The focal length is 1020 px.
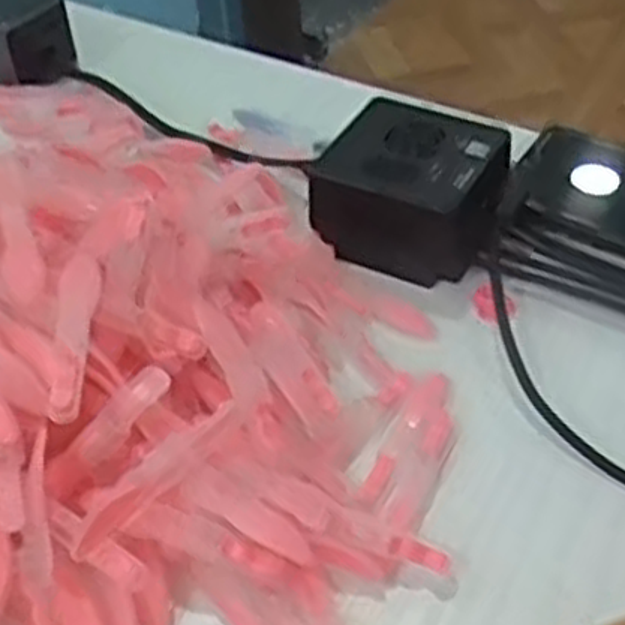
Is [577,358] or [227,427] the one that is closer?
[227,427]

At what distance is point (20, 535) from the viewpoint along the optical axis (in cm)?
35.4

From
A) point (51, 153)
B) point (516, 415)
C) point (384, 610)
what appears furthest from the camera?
point (51, 153)

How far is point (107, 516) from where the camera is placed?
35.8cm

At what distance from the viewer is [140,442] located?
15.03 inches

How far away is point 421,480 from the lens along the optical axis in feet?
1.32

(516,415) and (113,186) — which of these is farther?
(113,186)

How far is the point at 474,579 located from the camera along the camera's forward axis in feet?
1.22

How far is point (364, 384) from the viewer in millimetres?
442

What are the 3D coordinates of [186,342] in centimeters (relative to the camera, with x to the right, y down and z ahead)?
(-4.9, 1.2, 40.3)

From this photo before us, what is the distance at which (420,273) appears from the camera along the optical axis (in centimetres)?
48.6

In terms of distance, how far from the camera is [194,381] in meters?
0.41

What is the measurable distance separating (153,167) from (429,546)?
261mm

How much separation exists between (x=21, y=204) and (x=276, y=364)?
0.407 feet

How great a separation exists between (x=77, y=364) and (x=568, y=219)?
25.4 centimetres

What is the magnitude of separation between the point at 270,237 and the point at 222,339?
7.9cm

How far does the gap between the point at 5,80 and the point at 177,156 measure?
136 mm

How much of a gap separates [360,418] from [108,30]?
1.171 ft

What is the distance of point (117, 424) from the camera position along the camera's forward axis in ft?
1.24

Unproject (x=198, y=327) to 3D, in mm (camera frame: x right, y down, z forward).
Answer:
(-45, 6, 408)

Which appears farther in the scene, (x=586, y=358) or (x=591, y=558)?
(x=586, y=358)

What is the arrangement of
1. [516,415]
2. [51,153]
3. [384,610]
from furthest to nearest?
[51,153], [516,415], [384,610]

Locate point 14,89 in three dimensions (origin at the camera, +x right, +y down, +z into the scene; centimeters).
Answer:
(-17.5, -13.1, 60.9)
